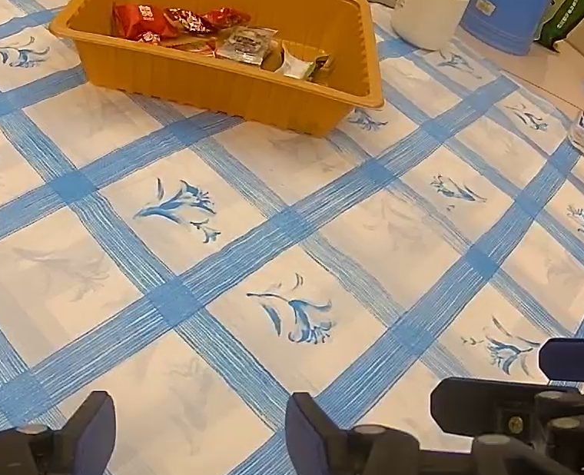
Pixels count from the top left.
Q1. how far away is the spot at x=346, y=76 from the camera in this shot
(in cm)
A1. 53.0cm

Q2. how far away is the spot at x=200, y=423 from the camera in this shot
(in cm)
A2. 30.8cm

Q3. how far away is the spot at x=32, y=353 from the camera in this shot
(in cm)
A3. 30.4cm

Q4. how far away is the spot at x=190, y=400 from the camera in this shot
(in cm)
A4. 31.5cm

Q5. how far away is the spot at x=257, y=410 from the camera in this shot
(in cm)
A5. 32.3cm

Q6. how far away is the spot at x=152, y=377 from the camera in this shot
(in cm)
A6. 31.8cm

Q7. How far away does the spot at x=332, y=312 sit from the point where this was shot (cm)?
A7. 38.3cm

